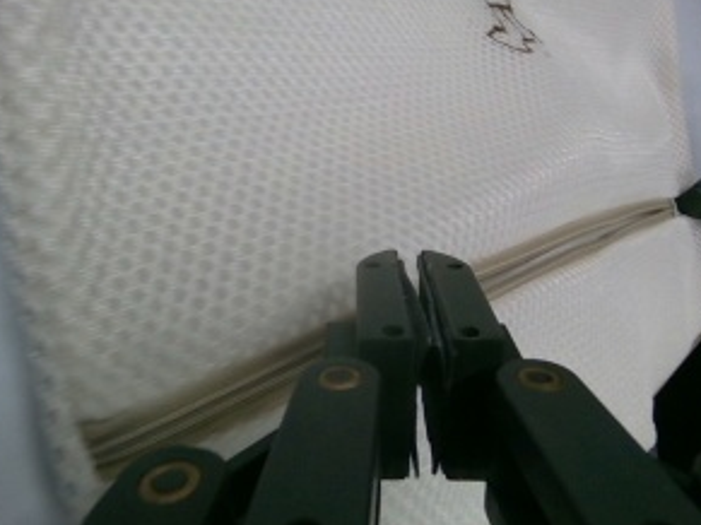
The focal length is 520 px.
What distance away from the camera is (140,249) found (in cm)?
11.8

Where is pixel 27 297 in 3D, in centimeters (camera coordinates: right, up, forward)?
(-6.2, -0.7, 10.1)

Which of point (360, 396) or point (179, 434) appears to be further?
point (179, 434)

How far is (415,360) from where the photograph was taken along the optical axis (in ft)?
0.261

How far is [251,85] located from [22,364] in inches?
3.44

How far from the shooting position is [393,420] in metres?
0.080

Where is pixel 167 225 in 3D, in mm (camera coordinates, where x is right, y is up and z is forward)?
(-43, 9, 122)

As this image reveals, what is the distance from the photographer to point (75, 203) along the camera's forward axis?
4.33 inches

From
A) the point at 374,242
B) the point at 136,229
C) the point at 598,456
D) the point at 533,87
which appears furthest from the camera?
the point at 533,87

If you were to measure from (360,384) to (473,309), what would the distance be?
0.026 m

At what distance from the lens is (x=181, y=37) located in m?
0.130

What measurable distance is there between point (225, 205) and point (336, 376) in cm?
7.4

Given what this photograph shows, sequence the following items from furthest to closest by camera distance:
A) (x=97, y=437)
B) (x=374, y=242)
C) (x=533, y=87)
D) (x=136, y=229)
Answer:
(x=533, y=87) → (x=374, y=242) → (x=136, y=229) → (x=97, y=437)

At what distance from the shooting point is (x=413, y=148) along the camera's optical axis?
0.599 ft

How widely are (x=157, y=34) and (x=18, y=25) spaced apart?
1.17 inches

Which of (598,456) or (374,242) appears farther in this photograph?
(374,242)

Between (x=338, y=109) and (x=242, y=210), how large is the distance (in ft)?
0.162

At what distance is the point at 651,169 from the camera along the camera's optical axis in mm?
308

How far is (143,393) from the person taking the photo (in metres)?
0.094

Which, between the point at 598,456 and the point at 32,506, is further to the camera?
the point at 32,506

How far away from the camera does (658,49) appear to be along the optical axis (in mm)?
330

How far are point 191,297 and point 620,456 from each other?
0.096 m

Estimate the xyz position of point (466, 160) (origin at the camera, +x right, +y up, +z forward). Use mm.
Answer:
(44, 39, 200)
